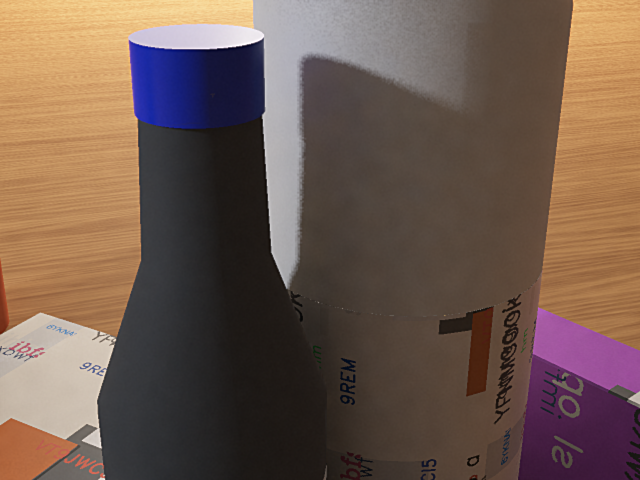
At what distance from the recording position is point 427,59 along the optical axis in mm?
211

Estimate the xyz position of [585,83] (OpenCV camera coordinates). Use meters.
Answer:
(0.344, -0.203, 1.155)

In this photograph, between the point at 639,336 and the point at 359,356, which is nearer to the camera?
the point at 359,356

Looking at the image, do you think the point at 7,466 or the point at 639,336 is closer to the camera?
the point at 7,466

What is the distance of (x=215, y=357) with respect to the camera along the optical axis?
0.206 m

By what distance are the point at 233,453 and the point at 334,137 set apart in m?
0.081

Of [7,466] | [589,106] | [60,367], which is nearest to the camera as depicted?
[7,466]

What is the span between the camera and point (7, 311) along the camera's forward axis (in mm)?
551

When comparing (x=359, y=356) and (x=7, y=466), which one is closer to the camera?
(x=359, y=356)

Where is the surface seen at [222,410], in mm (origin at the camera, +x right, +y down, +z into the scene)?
(-23, 40, 208)

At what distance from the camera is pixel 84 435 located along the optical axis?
42.1 cm

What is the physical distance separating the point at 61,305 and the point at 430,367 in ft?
1.264

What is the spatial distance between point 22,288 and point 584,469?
1.315 ft

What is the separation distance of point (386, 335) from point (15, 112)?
86.1 centimetres

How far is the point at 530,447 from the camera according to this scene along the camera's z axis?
14.00 inches

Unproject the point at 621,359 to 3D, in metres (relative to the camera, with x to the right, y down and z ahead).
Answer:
(0.115, 0.046, 0.340)

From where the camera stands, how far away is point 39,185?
0.784m

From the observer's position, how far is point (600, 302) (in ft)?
1.920

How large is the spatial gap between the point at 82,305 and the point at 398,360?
1.232 feet

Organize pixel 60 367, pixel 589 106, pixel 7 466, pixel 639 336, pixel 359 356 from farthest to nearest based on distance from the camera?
pixel 589 106 > pixel 639 336 > pixel 60 367 > pixel 7 466 > pixel 359 356

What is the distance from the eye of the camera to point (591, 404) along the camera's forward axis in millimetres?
327

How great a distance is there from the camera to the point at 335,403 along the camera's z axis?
0.255 m

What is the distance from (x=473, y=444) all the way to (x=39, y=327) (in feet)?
1.081
